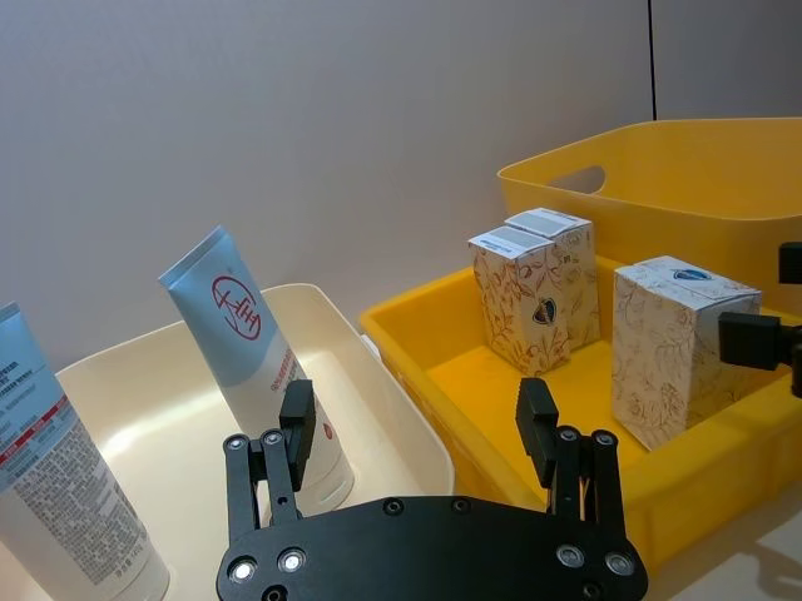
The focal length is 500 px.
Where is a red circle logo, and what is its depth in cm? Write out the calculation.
Pixel: (234, 301)
Opposite edges: (221, 275), (256, 337)
Size in pixels = √((256 - 221)² + (337 - 275)²) = 71 px
Physical size ≈ 3.8 cm
Depth = focal length · physical size / size in pixels = 500 · 3.8 / 71 = 26.8 cm
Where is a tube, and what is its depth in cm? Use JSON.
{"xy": [70, 526], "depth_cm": 23.3}
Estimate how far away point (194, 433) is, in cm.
42.1
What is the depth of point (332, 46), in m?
0.42
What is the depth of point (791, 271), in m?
0.20
